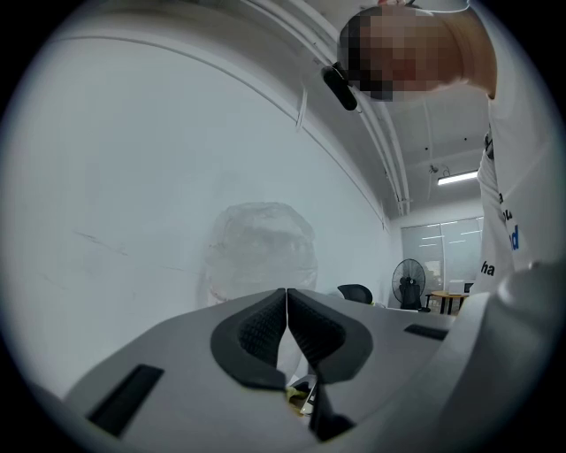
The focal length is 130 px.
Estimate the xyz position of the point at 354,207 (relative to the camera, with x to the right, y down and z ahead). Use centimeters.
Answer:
(69.0, -16.7, 122.0)

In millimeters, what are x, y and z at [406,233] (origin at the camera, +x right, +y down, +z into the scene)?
(3405, 244, 2946)

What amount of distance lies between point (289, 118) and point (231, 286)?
37.38 inches

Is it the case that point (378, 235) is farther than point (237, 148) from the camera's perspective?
Yes

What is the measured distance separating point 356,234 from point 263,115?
1.212m

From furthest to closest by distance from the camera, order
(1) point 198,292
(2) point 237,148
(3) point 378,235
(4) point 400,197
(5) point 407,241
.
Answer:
(5) point 407,241
(4) point 400,197
(3) point 378,235
(2) point 237,148
(1) point 198,292

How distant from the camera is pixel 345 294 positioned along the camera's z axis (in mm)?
674

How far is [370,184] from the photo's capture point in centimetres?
193.2

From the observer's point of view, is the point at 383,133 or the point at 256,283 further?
the point at 383,133

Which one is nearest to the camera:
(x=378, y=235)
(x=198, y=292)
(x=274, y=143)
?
(x=198, y=292)

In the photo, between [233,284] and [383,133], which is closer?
[233,284]

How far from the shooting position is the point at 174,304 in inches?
10.62

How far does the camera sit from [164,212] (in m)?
0.292

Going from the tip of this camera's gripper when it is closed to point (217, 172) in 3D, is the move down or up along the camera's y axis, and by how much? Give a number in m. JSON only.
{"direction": "up", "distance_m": 0.228}

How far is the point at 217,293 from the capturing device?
208 millimetres

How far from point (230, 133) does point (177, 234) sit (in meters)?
0.425

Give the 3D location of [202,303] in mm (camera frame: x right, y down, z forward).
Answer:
(-238, 232, 318)

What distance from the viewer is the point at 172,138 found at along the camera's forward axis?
1.007 ft

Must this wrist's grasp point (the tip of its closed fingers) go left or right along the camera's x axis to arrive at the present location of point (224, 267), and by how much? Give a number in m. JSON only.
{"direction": "left", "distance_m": 0.110}

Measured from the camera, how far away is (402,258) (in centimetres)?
294.9

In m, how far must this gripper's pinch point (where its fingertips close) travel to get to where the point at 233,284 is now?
0.138

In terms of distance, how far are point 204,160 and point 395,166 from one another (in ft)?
7.970

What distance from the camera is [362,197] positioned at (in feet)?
4.840

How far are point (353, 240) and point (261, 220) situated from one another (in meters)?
1.099

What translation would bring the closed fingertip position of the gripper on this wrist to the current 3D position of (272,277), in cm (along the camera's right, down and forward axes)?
(-2.7, 3.6, 10.6)

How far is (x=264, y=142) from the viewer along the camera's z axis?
563 mm

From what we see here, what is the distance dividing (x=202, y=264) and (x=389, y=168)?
2459 mm
